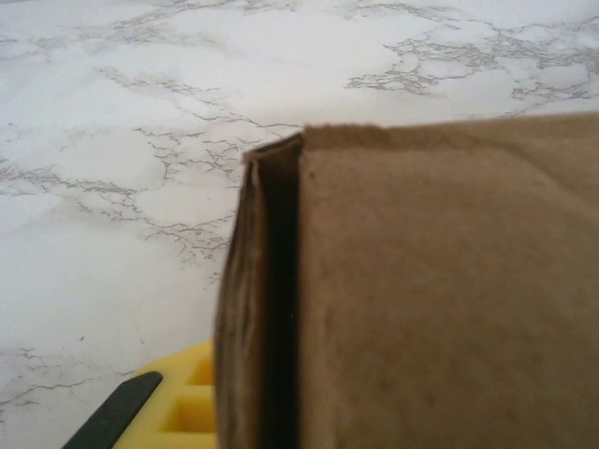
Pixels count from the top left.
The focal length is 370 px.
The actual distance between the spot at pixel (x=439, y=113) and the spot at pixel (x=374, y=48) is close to eight centimetres.
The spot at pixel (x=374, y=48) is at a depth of twenty-nine centimetres.
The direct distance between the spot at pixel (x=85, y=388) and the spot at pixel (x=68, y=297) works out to five centimetres.
